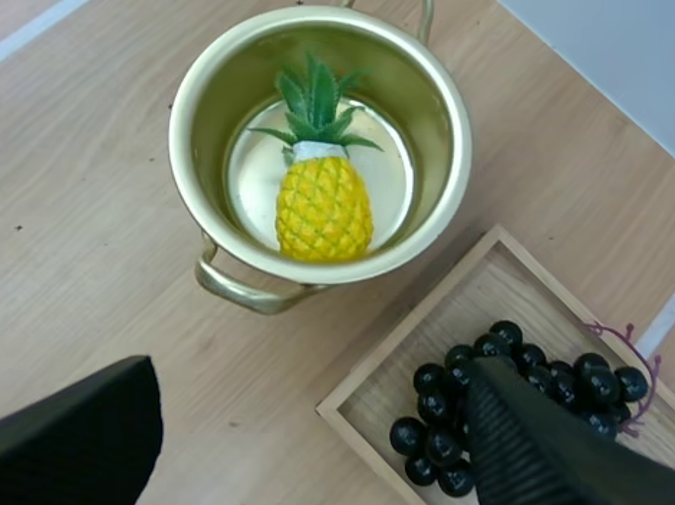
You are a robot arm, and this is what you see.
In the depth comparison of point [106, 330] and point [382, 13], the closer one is point [106, 330].
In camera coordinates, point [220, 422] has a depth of 336 mm.
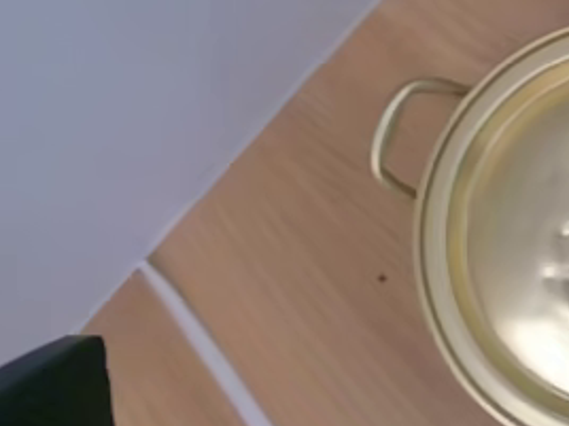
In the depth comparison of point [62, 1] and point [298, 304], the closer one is point [62, 1].
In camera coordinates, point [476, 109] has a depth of 331 mm.
